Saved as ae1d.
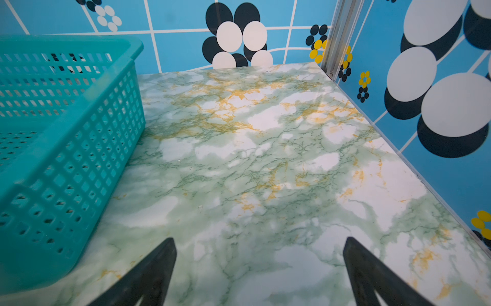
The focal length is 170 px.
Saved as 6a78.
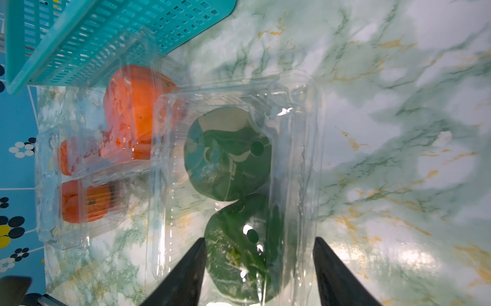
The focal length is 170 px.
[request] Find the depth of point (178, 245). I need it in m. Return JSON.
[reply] {"estimate_m": 0.220}
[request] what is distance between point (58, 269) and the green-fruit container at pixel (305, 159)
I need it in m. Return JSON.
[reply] {"estimate_m": 0.655}
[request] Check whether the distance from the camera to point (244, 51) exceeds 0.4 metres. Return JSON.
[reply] {"estimate": false}
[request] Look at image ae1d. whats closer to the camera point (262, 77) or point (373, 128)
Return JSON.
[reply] {"estimate": "point (373, 128)"}
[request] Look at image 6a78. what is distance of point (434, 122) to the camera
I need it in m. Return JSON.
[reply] {"estimate_m": 0.118}
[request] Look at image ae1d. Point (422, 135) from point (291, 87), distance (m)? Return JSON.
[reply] {"estimate_m": 0.240}
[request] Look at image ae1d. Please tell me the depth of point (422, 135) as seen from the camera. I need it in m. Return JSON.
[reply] {"estimate_m": 0.282}
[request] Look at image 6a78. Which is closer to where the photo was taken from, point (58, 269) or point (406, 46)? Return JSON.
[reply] {"estimate": "point (406, 46)"}
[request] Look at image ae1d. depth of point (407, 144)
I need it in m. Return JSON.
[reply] {"estimate_m": 0.308}
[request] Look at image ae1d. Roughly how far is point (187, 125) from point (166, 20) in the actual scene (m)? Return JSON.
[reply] {"estimate_m": 0.230}
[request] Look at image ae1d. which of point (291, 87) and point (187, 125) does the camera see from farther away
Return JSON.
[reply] {"estimate": "point (291, 87)"}
